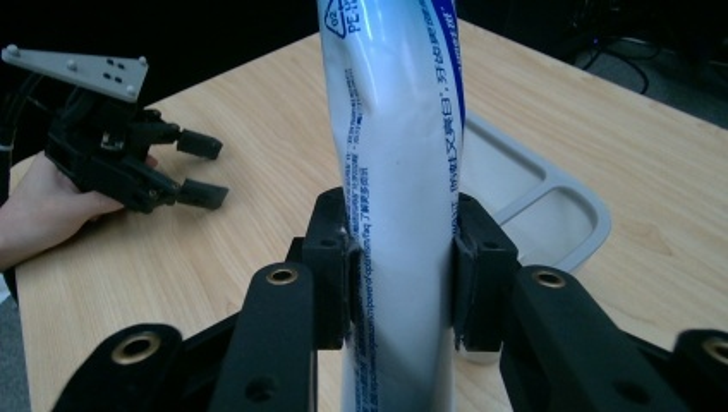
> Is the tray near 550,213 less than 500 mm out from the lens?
Yep
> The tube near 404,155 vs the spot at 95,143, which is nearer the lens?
Looks like the tube near 404,155.
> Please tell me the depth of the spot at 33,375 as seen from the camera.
Its depth is about 26.2 cm.
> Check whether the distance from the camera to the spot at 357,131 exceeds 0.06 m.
Yep
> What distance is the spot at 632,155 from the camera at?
Approximately 34.5 cm.
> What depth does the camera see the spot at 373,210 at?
Looks like 8.0 cm.
